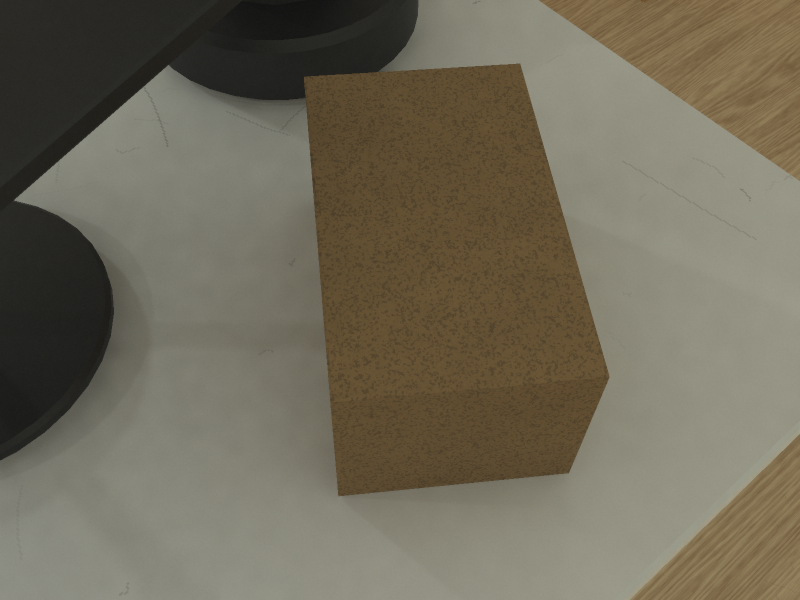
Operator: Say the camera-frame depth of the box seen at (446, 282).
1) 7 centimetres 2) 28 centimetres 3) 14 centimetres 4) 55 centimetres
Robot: 2) 28 centimetres
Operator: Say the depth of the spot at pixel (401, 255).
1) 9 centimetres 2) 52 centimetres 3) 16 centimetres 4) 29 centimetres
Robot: 4) 29 centimetres
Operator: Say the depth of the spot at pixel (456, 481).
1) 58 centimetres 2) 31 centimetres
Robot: 2) 31 centimetres
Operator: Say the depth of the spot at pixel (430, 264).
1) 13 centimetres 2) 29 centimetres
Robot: 2) 29 centimetres
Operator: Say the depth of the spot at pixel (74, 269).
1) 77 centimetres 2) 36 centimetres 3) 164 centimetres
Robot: 2) 36 centimetres
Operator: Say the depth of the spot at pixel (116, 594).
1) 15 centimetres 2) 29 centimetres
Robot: 2) 29 centimetres
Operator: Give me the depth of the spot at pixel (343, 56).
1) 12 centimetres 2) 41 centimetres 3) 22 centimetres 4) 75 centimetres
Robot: 2) 41 centimetres
